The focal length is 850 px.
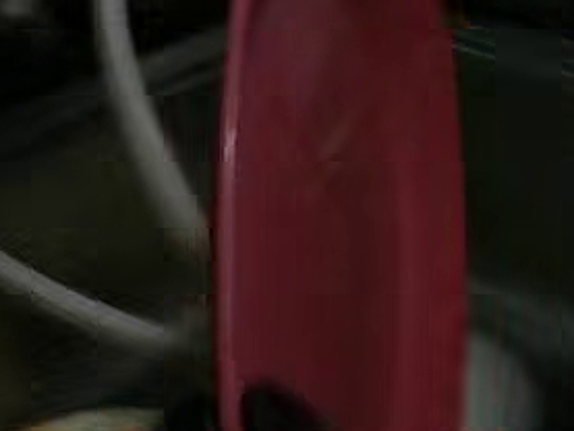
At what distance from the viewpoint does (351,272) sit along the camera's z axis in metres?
0.193

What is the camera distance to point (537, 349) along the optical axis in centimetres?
60.2

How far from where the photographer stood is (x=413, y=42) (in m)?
0.219

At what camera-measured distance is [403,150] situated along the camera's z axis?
22.5 cm

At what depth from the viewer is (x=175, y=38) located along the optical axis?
1.784 ft

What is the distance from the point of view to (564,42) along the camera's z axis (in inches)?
23.79

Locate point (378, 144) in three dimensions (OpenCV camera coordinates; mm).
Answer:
(22, -17, 214)

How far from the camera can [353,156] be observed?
19.7cm

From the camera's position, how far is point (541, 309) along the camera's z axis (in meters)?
0.642

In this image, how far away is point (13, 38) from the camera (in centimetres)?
48.1
